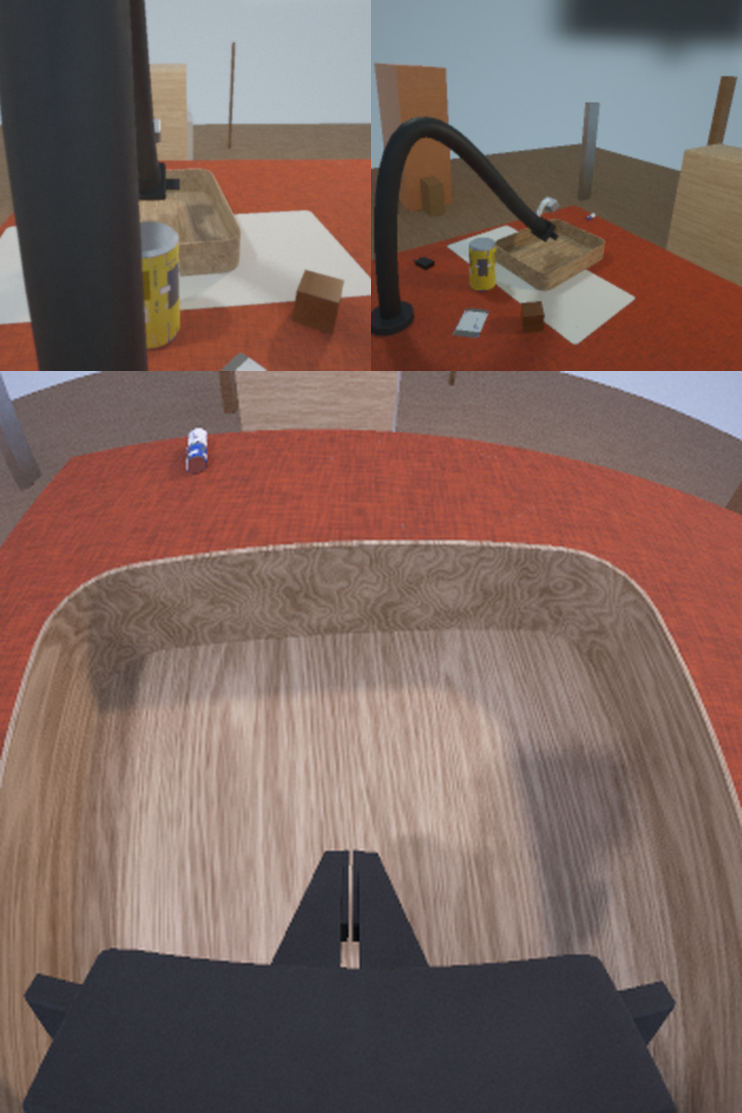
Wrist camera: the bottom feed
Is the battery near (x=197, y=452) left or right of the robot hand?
Left.
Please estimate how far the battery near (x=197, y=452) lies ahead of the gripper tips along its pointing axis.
8.5 in.
